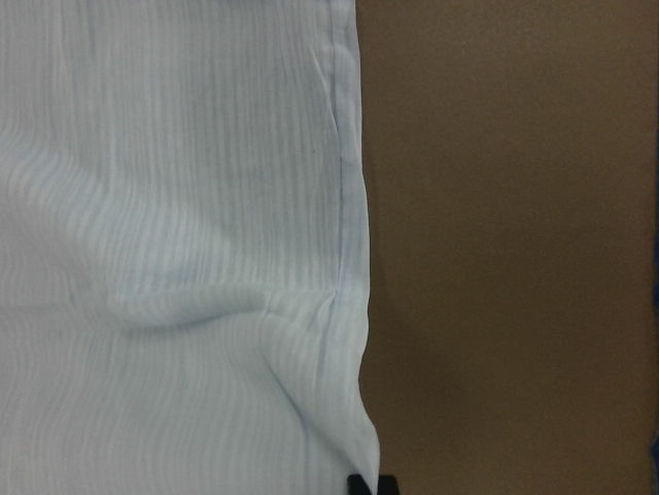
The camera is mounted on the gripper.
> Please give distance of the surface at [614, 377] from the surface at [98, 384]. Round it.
10 inches
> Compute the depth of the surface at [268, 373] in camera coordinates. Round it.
9 inches
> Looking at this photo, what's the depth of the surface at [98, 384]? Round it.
10 inches
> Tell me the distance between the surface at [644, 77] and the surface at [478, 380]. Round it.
6 inches
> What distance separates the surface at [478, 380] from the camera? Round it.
9 inches
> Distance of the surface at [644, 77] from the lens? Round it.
8 inches
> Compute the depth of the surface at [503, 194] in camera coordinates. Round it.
9 inches
